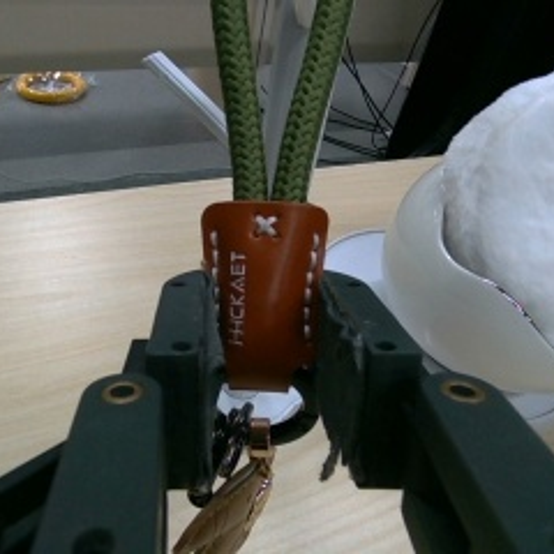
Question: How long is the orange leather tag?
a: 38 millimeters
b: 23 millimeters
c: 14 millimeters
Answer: a

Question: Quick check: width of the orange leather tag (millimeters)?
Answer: 20 millimeters

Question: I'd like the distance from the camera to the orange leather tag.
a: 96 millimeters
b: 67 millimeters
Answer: a

